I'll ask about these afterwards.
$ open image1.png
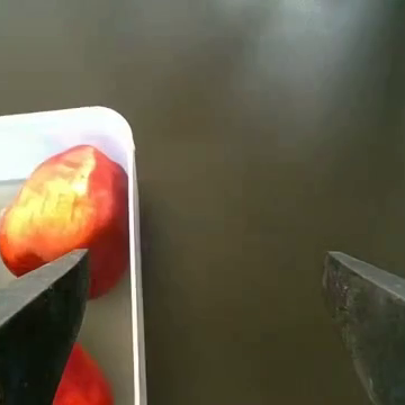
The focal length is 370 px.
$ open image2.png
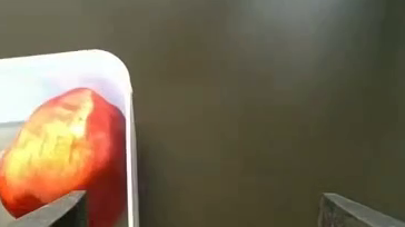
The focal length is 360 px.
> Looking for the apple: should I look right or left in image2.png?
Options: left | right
left
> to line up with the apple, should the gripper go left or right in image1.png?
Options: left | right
left
